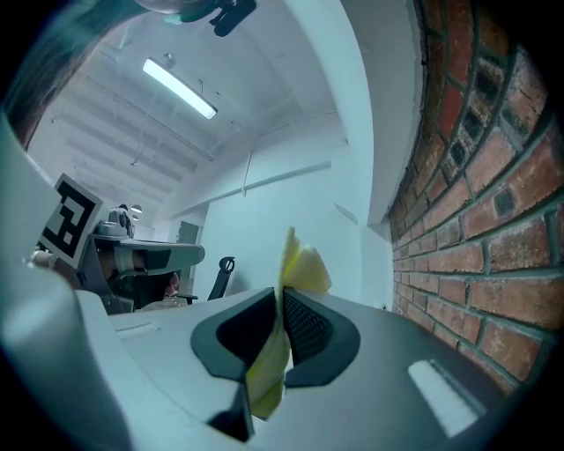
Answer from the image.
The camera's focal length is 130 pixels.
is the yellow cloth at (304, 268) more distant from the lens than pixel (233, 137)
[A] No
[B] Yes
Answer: [A]
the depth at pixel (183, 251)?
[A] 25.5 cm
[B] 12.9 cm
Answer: [B]
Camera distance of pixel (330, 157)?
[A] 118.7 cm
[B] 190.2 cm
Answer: [A]
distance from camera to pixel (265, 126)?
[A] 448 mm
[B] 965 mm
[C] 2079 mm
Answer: [C]
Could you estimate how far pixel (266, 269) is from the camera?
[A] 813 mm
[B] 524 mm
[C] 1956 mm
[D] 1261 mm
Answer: [D]
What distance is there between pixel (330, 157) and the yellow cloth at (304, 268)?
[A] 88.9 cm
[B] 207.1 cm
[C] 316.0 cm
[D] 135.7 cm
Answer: [D]
